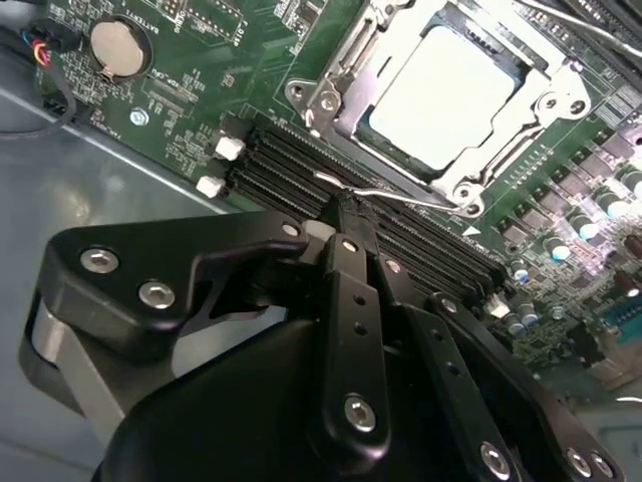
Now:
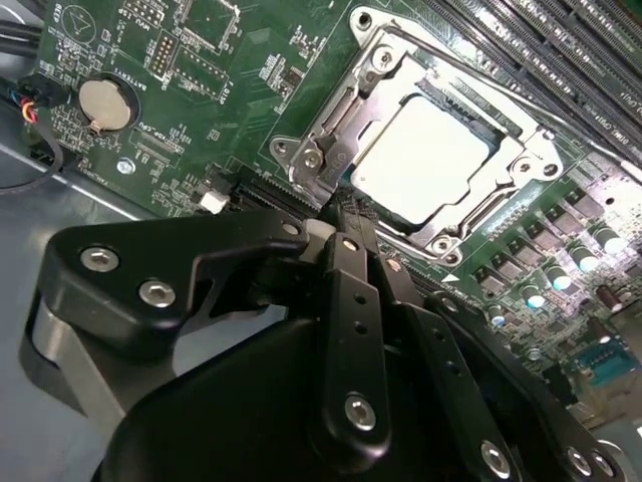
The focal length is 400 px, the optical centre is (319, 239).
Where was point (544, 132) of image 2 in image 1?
[571, 64]
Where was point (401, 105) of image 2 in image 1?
[422, 38]
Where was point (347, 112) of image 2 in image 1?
[365, 48]
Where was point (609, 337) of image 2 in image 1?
[637, 291]
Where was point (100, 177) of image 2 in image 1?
[113, 130]
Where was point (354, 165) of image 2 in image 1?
[373, 105]
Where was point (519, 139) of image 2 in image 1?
[545, 72]
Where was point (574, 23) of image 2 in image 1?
out of view
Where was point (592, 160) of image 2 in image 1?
[622, 95]
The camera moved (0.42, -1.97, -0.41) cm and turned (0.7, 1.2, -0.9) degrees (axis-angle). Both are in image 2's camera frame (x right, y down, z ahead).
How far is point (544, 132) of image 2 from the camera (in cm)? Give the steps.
Same point in image 1: (571, 64)
Lens distortion: small
With the camera's turn undone = (571, 64) rotated by (-0.7, -1.2, 0.9) degrees = (561, 76)
Shift in y = 76 - 132 = -56 px
Pixels from centre = 76 - 239 = -163 px
Depth = (focal length · move down - pixels from centre · move ahead) / shift = (400 · (-1.97) - (-163) · (-0.41)) / (-56) = (-788 - 66.83) / (-56) = -854.83 / (-56) = 15.3 cm
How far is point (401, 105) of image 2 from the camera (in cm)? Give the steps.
Same point in image 1: (422, 38)
Lens distortion: small
With the camera's turn undone = (422, 38) rotated by (-0.7, -1.2, 0.9) degrees = (416, 47)
Shift in y = 47 - 105 = -58 px
Pixels from centre = 47 - 239 = -192 px
Depth = (focal length · move down - pixels from centre · move ahead) / shift = (400 · (-1.97) - (-192) · (-0.41)) / (-58) = (-788 - 78.72) / (-58) = -866.72 / (-58) = 14.9 cm
